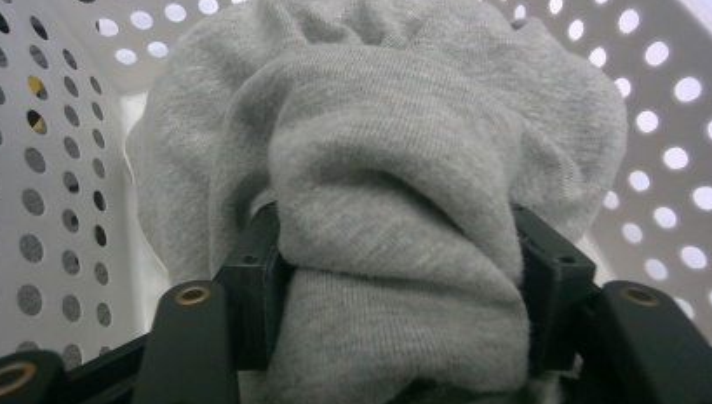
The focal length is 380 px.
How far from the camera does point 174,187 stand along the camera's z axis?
10.1 cm

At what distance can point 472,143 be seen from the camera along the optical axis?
0.07 meters

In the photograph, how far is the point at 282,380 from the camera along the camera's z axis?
7.0 centimetres

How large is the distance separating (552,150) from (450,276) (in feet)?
0.14

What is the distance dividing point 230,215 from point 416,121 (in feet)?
0.17

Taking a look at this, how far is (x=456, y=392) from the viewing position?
0.07 m

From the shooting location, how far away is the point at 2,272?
0.10 meters

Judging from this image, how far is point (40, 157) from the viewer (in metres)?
0.12

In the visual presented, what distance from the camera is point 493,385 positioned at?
0.07m

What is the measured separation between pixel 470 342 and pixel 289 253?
3.7cm

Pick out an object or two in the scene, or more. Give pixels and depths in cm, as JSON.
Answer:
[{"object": "crumpled grey knitted cloth", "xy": [397, 168], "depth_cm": 6.8}]

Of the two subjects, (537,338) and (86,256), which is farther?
(86,256)

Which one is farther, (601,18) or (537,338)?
(601,18)

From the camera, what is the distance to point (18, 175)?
110mm

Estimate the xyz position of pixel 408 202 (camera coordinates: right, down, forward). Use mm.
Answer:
(10, 0, 70)

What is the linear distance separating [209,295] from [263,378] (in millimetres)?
20

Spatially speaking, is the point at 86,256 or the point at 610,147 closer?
the point at 610,147

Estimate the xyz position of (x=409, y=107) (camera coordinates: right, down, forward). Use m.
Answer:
(0.010, -0.018, 0.072)
